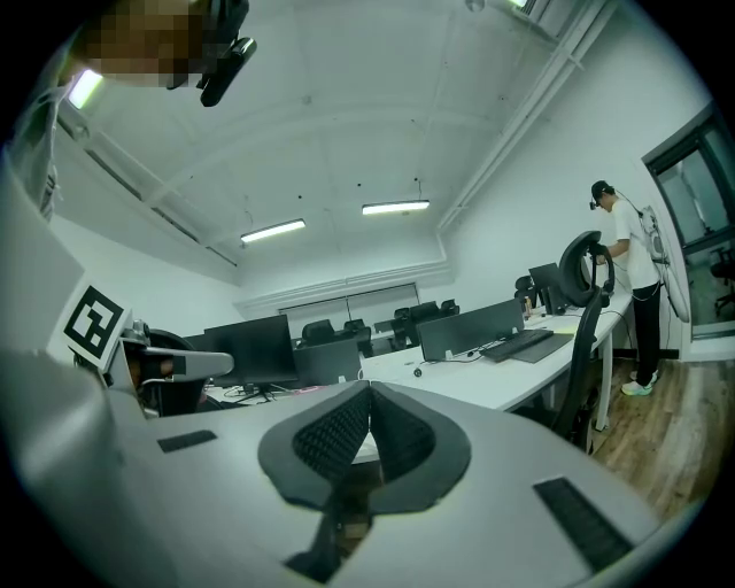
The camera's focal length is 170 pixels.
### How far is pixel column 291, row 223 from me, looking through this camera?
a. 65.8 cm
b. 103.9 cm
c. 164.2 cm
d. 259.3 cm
d.

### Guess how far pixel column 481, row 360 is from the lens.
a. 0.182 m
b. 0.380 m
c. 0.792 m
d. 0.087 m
c.

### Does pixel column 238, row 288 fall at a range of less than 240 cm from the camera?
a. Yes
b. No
b.

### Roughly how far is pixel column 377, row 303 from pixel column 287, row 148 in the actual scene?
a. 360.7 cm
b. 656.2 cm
a.

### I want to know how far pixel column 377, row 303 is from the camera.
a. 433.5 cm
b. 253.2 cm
a.

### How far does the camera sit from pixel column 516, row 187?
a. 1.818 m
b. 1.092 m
a.

